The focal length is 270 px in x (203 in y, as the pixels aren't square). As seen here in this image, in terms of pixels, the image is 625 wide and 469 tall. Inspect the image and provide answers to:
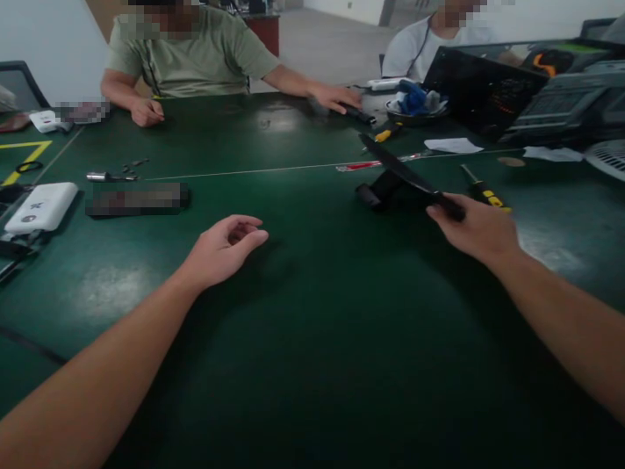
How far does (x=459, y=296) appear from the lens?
0.390m

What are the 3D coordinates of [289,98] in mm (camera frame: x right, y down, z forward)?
(-82, -644, 917)

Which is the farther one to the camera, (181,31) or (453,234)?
(181,31)

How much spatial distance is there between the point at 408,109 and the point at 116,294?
2.746 ft

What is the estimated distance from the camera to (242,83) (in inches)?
39.41

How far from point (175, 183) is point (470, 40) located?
5.021 ft

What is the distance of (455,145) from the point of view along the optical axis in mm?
694

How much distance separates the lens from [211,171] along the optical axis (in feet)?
1.859

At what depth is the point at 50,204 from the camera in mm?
415

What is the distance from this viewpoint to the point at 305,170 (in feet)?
1.892

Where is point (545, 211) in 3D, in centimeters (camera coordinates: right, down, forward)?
(38.9, -5.5, 53.2)

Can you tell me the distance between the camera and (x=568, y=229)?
19.98 inches

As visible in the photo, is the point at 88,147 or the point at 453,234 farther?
the point at 88,147

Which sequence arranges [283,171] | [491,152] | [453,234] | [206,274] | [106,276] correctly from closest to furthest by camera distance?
[206,274] → [106,276] → [453,234] → [283,171] → [491,152]

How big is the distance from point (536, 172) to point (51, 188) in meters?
0.986

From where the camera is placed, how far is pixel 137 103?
0.640 metres

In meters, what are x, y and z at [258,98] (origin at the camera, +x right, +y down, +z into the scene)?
(-0.196, -0.662, 0.920)

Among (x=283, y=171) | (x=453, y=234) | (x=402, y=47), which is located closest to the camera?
(x=453, y=234)

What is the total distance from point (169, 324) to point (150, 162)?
0.510m

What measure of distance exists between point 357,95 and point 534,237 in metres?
0.660

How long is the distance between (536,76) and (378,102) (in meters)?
0.427

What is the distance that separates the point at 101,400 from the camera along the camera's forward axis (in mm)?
228
